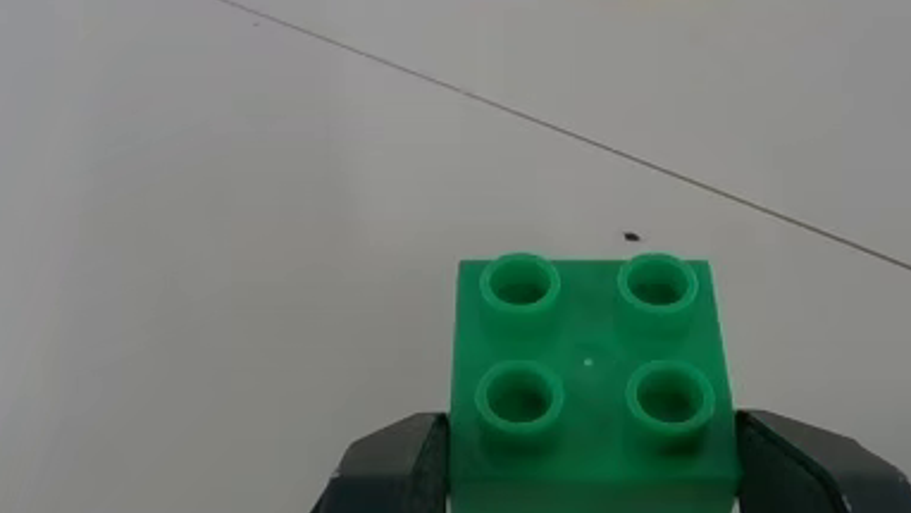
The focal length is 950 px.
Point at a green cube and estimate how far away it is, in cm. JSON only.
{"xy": [592, 397], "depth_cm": 9.9}
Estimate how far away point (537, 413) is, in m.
0.100
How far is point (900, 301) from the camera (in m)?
0.159
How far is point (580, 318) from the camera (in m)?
0.106
